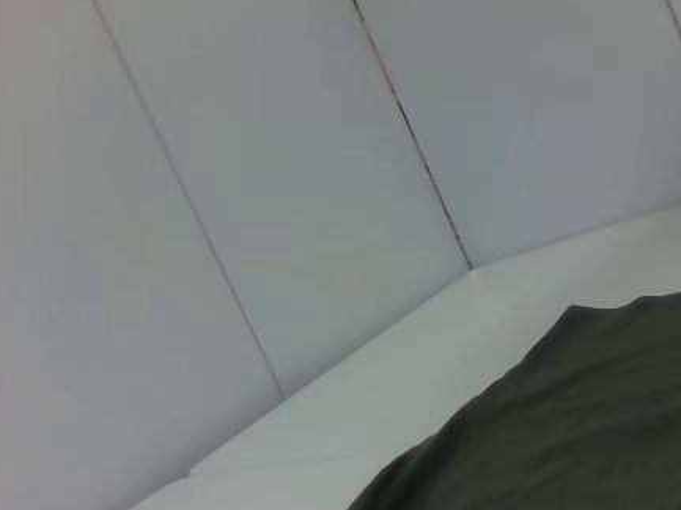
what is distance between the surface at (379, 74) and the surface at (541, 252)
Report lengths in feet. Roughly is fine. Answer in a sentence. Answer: distance from the surface at (379, 74) to the surface at (541, 252) is roughly 1 ft
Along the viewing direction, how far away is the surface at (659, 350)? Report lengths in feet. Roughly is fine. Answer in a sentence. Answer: The range from the camera to the surface at (659, 350) is 2 ft.
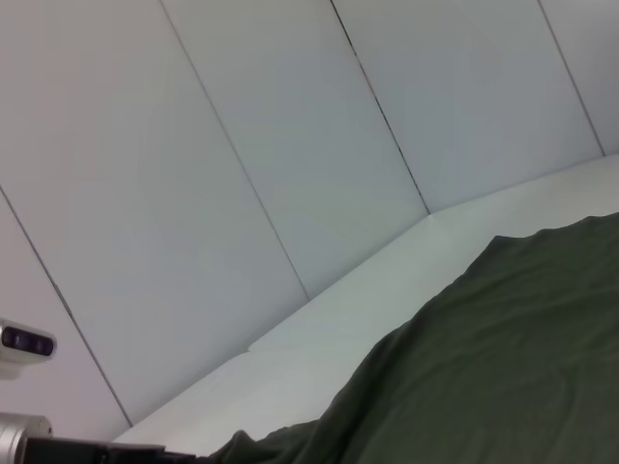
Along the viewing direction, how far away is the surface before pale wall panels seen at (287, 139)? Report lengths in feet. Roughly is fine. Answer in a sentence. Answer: The range from the camera to the surface before pale wall panels seen at (287, 139) is 4 ft.
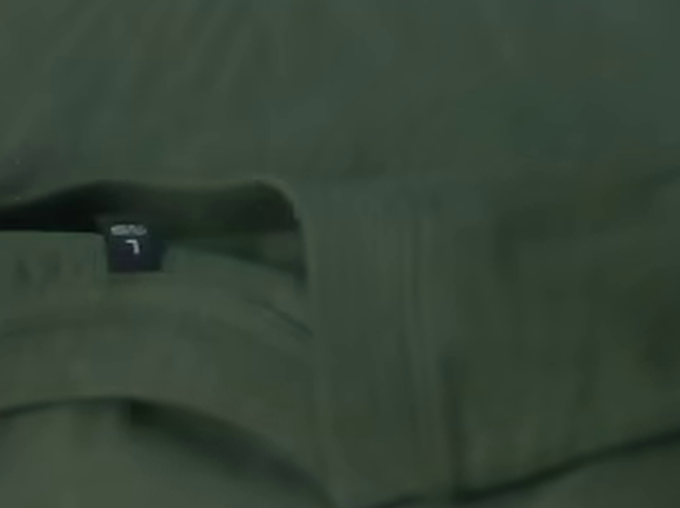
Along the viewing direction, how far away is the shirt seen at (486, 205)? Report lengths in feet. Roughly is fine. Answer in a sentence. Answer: The range from the camera to the shirt seen at (486, 205) is 1 ft.
